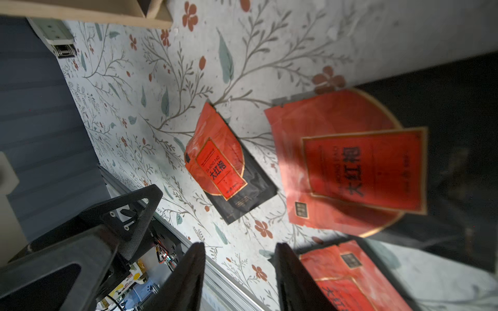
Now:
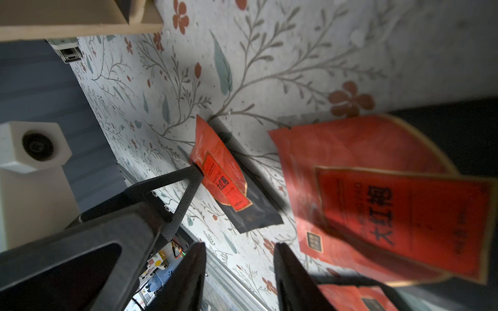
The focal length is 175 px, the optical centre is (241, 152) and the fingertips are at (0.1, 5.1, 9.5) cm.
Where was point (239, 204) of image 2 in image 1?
[232, 188]
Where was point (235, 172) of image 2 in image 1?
[234, 154]
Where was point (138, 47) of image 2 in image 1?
[143, 43]
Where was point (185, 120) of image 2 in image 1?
[185, 110]
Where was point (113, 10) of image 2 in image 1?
[133, 4]
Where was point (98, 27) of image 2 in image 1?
[118, 16]
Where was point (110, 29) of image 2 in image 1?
[128, 20]
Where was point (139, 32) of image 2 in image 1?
[152, 26]
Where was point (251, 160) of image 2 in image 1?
[247, 141]
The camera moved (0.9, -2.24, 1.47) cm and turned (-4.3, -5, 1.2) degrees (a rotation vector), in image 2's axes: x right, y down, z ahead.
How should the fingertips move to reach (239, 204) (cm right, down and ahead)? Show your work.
In image 1: (232, 188)
Lens distortion: small
Without the rotation = (232, 188) rotated by (4.3, 5, -1.2) degrees = (248, 174)
Shift in y = 174 - 204 = -30 px
Pixels from centre = 174 - 152 = 22 px
Depth = (focal length * move down - pixels from centre * move ahead) / shift = (175 * (-2.24) - 22 * 1.47) / (-30) = (-392 - 32.34) / (-30) = -424.34 / (-30) = 14.1 cm
Right of the camera: about -0.2 cm
Down from the camera: about 3.9 cm
From the fingertips = (right, down, depth) - fingertips = (-0.2, 3.9, 14.1) - (0.1, 5.1, 9.5) = (-0.3, -1.2, 4.6) cm
Between the fingers? no
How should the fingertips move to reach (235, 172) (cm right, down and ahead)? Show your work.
In image 1: (234, 154)
Lens distortion: small
Without the rotation = (234, 154) rotated by (4.3, 5, -1.2) degrees = (249, 141)
Shift in y = 141 - 172 = -31 px
Pixels from centre = 141 - 152 = -11 px
Depth = (focal length * move down - pixels from centre * move ahead) / shift = (175 * (-2.24) - (-11) * 1.47) / (-31) = (-392 - (-16.17)) / (-31) = -375.83 / (-31) = 12.1 cm
Right of the camera = (x - centre x) * depth / focal length = (235 - 241) * 12.1 / 175 = -0.4 cm
Down from the camera = (y - centre y) * depth / focal length = (172 - 152) * 12.1 / 175 = 1.4 cm
From the fingertips = (right, down, depth) - fingertips = (-0.4, 1.4, 12.1) - (0.1, 5.1, 9.5) = (-0.5, -3.7, 2.6) cm
Between the fingers? no
